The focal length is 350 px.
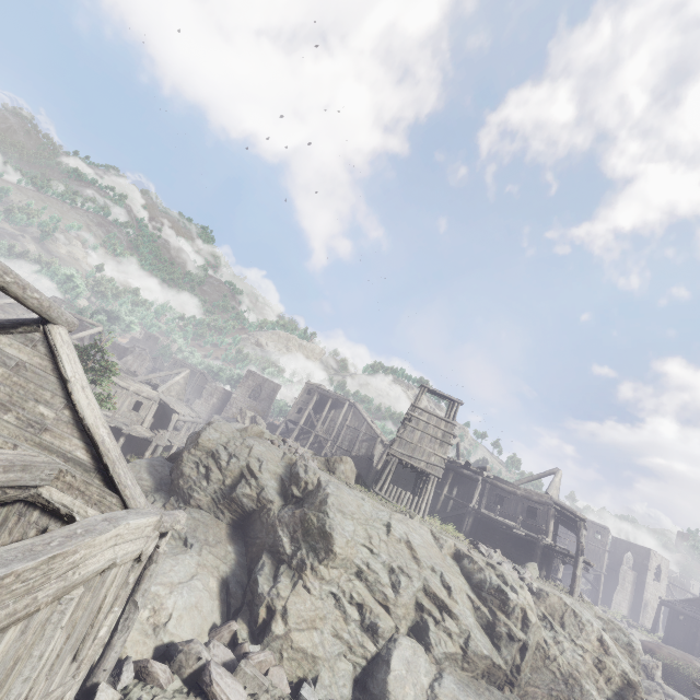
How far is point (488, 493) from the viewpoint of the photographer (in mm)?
28656

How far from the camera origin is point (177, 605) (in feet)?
36.5

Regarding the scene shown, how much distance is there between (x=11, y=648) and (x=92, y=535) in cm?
131

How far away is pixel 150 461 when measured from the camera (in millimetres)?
18891

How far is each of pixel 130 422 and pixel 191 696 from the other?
22702 millimetres

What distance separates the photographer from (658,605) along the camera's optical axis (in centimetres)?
4459

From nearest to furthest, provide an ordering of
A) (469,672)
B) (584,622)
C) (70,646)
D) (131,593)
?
(70,646) → (131,593) → (469,672) → (584,622)

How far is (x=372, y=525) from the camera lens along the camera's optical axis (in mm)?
15336

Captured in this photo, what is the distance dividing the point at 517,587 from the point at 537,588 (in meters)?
3.37

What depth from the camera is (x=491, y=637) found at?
14.6 meters

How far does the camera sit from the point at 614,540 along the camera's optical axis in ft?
206

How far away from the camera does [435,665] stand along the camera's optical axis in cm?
1278

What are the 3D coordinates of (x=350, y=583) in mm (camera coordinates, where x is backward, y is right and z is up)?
(-13336, 21, -8898)

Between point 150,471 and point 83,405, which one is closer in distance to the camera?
point 83,405

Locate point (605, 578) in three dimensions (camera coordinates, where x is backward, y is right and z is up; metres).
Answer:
(-59.06, 43.10, -38.48)

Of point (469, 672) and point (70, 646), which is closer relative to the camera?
point (70, 646)

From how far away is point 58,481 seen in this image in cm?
717

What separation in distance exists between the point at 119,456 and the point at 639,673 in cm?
3012

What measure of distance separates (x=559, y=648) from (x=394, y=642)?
28.1ft

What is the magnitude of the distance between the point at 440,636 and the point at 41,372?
15.7 meters

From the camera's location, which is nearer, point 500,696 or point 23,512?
point 23,512

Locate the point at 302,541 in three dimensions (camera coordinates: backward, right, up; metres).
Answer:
(-13.93, -1.89, -7.64)

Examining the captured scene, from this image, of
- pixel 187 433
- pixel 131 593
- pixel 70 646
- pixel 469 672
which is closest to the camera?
pixel 70 646
